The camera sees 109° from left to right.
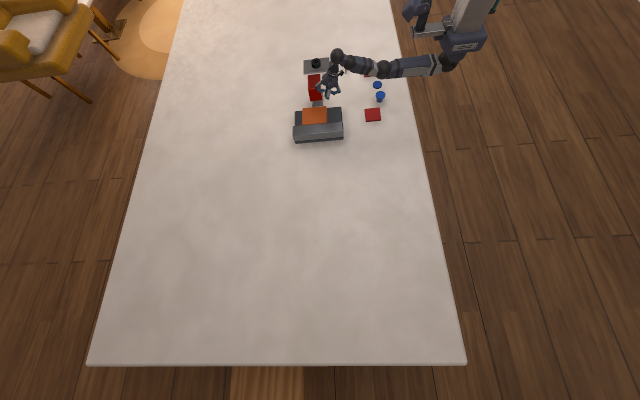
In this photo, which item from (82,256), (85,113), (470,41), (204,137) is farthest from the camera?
(85,113)

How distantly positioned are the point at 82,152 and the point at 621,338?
206.37 inches

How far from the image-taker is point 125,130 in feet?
9.050

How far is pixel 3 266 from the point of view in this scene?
7.576ft

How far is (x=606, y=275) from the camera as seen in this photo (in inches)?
67.82

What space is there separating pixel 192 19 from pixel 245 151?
5.182ft

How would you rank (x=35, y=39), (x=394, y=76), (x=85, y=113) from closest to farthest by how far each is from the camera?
(x=394, y=76)
(x=35, y=39)
(x=85, y=113)

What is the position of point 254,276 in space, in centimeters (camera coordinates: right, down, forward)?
(-35.5, 41.5, 124.6)

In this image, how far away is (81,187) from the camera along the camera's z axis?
2540mm

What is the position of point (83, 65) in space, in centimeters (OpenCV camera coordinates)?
(-337.1, -191.7, 327.5)

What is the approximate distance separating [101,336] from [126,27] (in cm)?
435.6

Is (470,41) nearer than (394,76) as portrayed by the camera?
Yes

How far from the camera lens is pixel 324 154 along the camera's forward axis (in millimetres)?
1458

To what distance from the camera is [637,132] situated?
6.784 feet

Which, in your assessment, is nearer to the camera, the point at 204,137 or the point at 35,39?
the point at 204,137

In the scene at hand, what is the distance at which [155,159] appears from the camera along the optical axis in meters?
1.592

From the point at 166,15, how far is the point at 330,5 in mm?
3024

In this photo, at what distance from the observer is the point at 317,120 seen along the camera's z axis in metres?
1.456

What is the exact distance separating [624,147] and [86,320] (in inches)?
197.00

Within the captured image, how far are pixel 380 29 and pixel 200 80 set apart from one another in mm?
1462

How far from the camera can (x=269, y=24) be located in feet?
6.396

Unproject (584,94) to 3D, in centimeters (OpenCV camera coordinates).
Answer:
(259.6, -103.5, 225.4)

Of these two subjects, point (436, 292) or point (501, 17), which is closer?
point (436, 292)
